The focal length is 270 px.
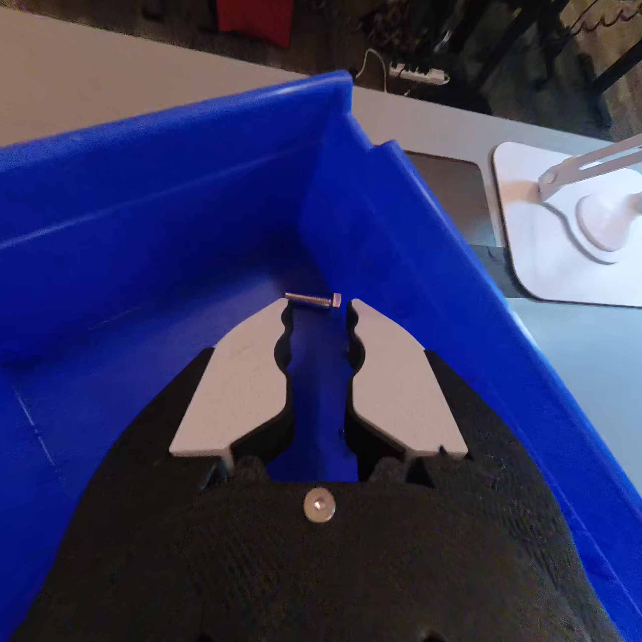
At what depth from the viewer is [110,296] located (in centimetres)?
14.3

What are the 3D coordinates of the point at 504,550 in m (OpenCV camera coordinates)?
(0.030, 0.038, 0.045)

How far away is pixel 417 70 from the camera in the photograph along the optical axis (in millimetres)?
1245

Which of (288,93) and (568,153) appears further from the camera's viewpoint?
(568,153)

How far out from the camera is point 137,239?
12.0cm

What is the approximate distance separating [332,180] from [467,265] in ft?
0.264

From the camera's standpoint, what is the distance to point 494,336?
109mm

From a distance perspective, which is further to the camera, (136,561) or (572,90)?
(572,90)

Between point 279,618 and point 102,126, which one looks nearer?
point 279,618

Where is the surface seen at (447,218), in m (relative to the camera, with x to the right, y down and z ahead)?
(0.049, -0.040, 0.105)

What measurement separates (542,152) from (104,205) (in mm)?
385

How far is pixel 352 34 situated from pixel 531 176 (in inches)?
63.67

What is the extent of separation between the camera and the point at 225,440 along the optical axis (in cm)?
6.5

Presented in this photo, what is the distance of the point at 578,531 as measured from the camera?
0.117 m

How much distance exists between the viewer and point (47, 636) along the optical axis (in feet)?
0.127

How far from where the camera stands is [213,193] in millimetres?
122

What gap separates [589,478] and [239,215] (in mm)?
193

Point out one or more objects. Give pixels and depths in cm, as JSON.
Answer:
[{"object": "blue bin", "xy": [174, 194], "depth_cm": 11.1}, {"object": "small silver bolt", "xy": [312, 300], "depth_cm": 18.1}]
